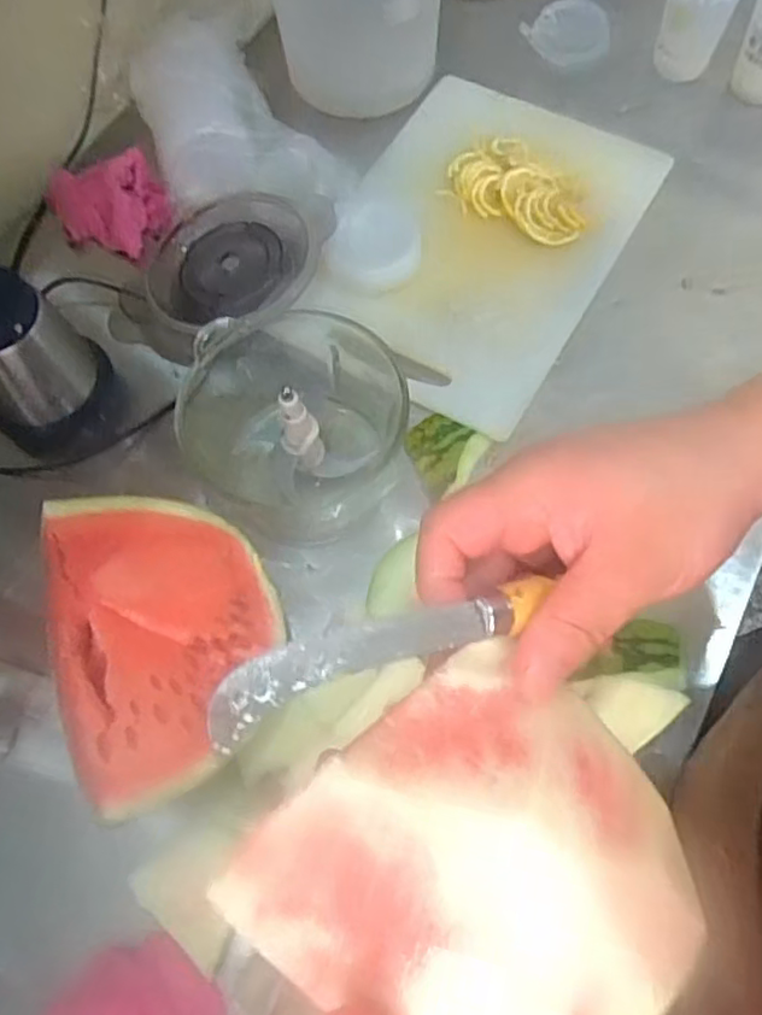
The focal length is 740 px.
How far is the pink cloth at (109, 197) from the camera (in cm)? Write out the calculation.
Endpoints: (90, 166), (140, 259)
Physical size ≈ 11.1 cm
Size in the image = √((140 − 90)² + (259 − 166)²) = 106 px
Distance = focal length × physical size / size in the image = 740 × 11.1 / 106 = 77.5 cm
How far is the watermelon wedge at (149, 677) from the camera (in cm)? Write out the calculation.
Endpoints: (120, 497), (120, 820)
Physical size ≈ 23.6 cm
Size in the image = 820 − 497 = 323 px
Distance = focal length × physical size / size in the image = 740 × 23.6 / 323 = 54.1 cm
